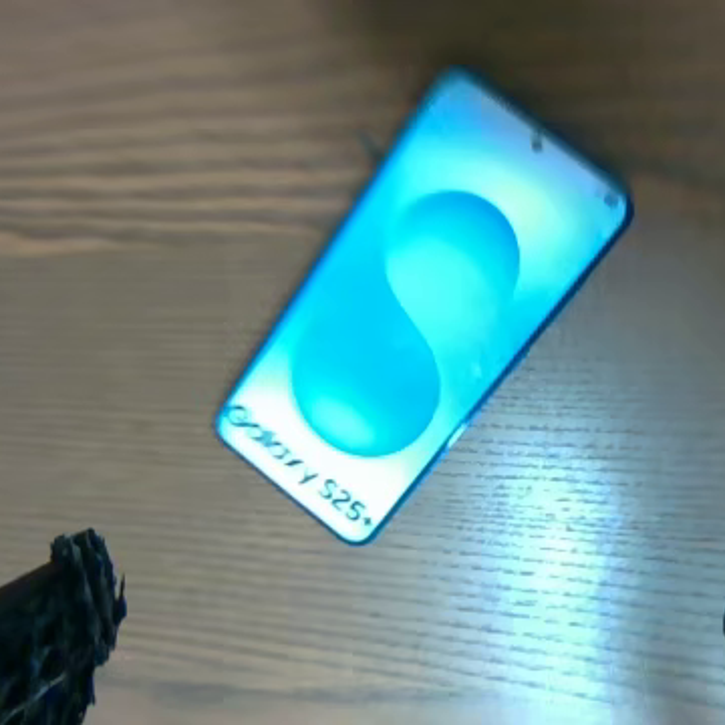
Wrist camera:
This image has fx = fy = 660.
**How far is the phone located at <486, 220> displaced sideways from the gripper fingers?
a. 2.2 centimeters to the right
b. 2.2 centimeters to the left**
a

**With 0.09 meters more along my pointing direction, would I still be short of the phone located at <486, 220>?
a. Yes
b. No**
a

